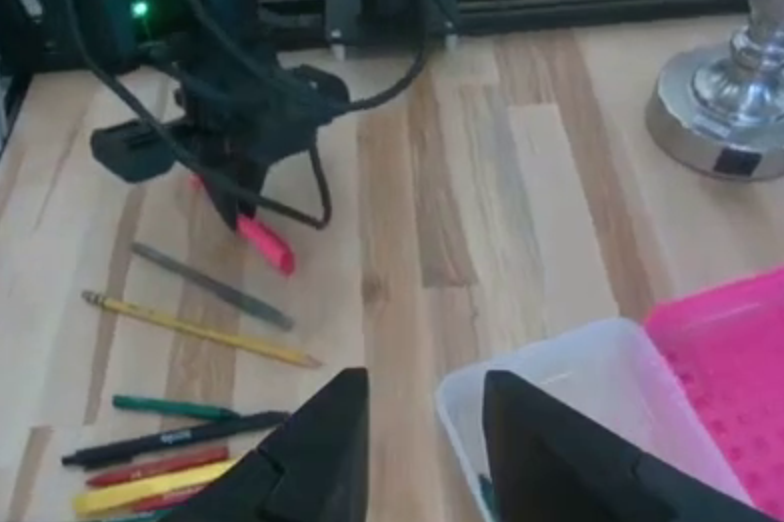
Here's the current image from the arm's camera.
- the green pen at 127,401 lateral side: Left.
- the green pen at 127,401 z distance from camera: 42.7 centimetres.
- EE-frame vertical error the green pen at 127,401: Down 16.7 centimetres.
